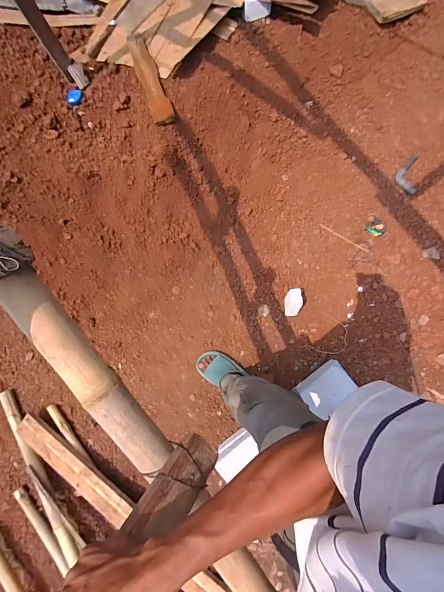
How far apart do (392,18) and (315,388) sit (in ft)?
5.45

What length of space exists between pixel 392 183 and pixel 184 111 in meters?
0.98

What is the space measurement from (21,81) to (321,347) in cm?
182.0

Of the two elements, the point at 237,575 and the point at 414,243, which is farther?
the point at 414,243

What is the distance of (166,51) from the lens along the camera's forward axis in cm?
139.3

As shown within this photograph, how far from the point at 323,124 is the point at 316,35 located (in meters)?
0.39

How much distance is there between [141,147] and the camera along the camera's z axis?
133.5 centimetres

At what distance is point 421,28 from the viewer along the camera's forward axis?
4.672ft

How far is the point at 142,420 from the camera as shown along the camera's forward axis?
0.43m

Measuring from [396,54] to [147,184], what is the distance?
4.258 ft

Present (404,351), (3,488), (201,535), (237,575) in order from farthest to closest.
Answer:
(3,488)
(404,351)
(237,575)
(201,535)

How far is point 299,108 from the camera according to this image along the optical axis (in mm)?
1418

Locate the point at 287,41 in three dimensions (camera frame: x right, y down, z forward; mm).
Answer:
(287, -1121, 1361)

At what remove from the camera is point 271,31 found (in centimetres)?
135.6

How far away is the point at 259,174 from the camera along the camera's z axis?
142.7cm

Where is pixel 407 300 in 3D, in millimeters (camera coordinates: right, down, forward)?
(788, 18, 1309)

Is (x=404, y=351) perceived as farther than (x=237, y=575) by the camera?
Yes

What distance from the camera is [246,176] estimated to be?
143.0 cm

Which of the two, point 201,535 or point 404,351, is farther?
point 404,351

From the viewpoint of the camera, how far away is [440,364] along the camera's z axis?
1.29m

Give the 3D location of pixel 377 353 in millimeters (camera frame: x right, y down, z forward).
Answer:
(649, 241, 1287)

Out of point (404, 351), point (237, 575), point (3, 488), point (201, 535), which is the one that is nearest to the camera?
point (201, 535)

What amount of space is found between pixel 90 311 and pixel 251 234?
2.670ft
